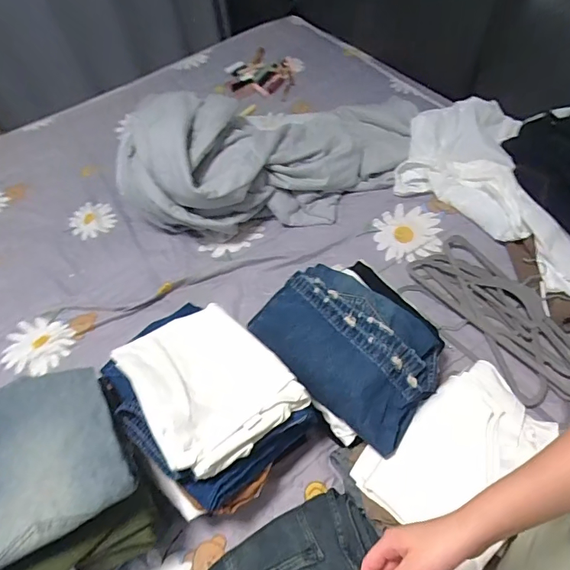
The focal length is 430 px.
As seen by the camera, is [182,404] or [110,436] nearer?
[110,436]

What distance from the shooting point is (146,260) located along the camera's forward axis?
3.566 ft

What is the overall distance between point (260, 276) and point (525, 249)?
1.990 ft

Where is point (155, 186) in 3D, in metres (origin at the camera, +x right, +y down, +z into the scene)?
(-0.304, -0.230, 1.002)

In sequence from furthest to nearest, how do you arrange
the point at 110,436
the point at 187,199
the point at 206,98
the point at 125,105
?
the point at 125,105
the point at 206,98
the point at 187,199
the point at 110,436

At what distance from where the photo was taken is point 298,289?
2.813ft

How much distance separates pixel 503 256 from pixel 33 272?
1.148m

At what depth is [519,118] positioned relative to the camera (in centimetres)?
114.9

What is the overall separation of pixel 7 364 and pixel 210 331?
0.515 metres

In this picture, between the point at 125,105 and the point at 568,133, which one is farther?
the point at 125,105

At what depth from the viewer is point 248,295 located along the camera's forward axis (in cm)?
102.1

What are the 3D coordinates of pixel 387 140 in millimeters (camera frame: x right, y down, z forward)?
(285, -403, 1195)

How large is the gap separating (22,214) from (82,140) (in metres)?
0.361

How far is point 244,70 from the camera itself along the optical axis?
1.567 meters

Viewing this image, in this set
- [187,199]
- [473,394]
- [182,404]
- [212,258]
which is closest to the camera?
[182,404]

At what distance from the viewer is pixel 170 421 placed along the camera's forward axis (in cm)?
62.9

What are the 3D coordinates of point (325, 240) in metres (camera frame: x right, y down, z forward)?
(0.104, -0.113, 1.085)

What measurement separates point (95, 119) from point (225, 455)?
128.4cm

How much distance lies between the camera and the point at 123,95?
5.194 ft

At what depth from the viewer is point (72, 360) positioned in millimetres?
962

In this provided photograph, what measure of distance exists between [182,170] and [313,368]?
50.6 cm

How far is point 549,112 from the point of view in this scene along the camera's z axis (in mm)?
1091

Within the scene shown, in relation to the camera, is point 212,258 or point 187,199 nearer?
point 187,199
